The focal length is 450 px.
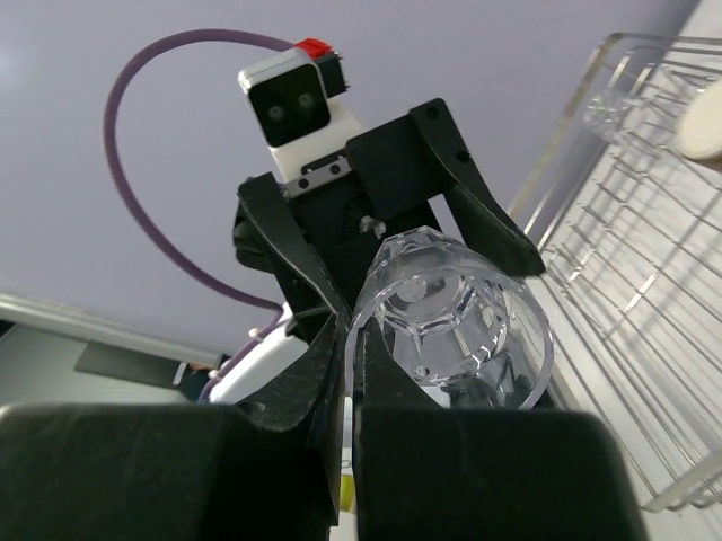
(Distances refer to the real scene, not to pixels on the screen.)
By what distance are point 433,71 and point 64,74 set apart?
19.77 inches

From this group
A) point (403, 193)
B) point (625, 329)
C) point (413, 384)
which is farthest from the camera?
point (625, 329)

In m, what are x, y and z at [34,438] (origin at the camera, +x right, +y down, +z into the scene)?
(-0.025, 0.013, 0.032)

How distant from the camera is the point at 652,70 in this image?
22.45 inches

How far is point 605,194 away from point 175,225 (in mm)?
645

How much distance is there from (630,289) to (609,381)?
0.360 feet

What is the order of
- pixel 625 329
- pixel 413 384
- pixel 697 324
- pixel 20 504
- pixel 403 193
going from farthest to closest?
pixel 625 329 → pixel 697 324 → pixel 403 193 → pixel 413 384 → pixel 20 504

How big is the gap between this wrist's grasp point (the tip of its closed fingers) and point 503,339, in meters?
0.067

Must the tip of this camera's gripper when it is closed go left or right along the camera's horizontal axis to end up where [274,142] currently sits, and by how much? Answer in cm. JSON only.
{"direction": "left", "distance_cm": 5.0}

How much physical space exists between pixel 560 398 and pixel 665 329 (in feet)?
0.531

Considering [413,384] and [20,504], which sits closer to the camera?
[20,504]

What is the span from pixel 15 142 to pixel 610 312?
0.849 meters

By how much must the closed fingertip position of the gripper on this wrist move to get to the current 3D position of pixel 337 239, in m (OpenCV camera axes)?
(-0.013, -0.034, 0.101)

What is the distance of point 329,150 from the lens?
25.9 cm

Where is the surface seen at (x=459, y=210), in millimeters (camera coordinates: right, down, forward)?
(46, -30, 229)

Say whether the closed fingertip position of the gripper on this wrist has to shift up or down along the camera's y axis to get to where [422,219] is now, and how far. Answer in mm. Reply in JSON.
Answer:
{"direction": "up", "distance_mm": 47}

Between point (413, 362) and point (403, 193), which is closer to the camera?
point (413, 362)

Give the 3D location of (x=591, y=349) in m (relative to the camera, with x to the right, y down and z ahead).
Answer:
(0.271, 0.100, 0.537)

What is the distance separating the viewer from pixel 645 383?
453 mm

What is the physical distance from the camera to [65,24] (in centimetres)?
56.4

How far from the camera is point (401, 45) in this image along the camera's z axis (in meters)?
0.588

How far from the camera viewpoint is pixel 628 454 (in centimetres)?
44.7

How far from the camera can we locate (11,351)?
1579 mm

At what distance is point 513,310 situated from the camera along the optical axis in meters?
0.174

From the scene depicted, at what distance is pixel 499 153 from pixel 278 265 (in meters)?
0.522

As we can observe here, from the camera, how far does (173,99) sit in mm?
613

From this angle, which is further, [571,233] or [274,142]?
[571,233]
